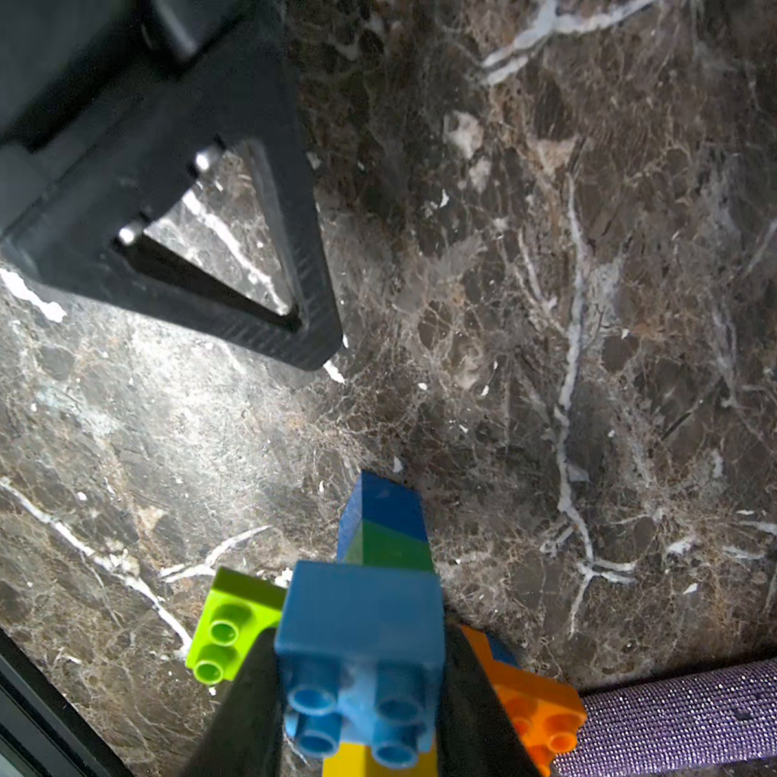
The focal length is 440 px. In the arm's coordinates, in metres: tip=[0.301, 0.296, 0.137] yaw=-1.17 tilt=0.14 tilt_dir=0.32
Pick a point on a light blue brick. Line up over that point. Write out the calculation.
Light blue brick: pixel (361, 645)
Going straight down, the gripper lands at: (355, 648)
Error right in the picture ≈ 0.001 m
Error up in the picture ≈ 0.013 m
Picture right, in the arm's axes = (cos(yaw), sin(yaw)) = (cos(-1.17), sin(-1.17)) = (0.390, -0.921)
Picture up, in the arm's axes = (-sin(yaw), cos(yaw)) = (0.921, 0.390)
Move = error right × picture right + error up × picture up = 0.001 × (0.390, -0.921) + 0.013 × (0.921, 0.390) = (0.012, 0.004) m
Target = tip + move = (0.301, 0.296) + (0.012, 0.004) = (0.313, 0.300) m
Length of the move = √(0.012² + 0.004²) = 0.013 m
Already lined up (within 0.02 m)? 0.013 < 0.02, so yes
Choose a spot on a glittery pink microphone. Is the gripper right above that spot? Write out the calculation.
Glittery pink microphone: pixel (745, 700)
Going straight down, the gripper lands at: (355, 648)
Error right in the picture ≈ 0.214 m
Error up in the picture ≈ -0.141 m
Picture right, in the arm's axes = (cos(yaw), sin(yaw)) = (cos(-1.17), sin(-1.17)) = (0.390, -0.921)
Picture up, in the arm's axes = (-sin(yaw), cos(yaw)) = (0.921, 0.390)
Move = error right × picture right + error up × picture up = 0.214 × (0.390, -0.921) + (-0.141) × (0.921, 0.390) = (-0.046, -0.252) m
Target = tip + move = (0.301, 0.296) + (-0.046, -0.252) = (0.255, 0.044) m
Length of the move = √((-0.046)² + (-0.252)²) = 0.256 m
Lined up (within 0.02 m)? 0.256 ≥ 0.02, so no
